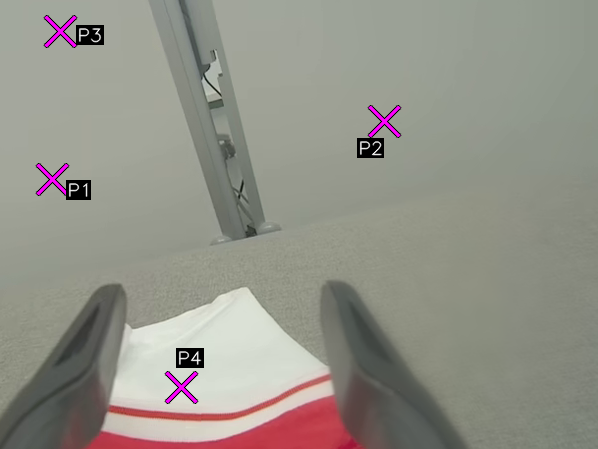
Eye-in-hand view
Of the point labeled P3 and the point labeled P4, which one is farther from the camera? point labeled P3
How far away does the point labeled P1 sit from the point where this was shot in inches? 26.5
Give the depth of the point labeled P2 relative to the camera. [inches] 27.8
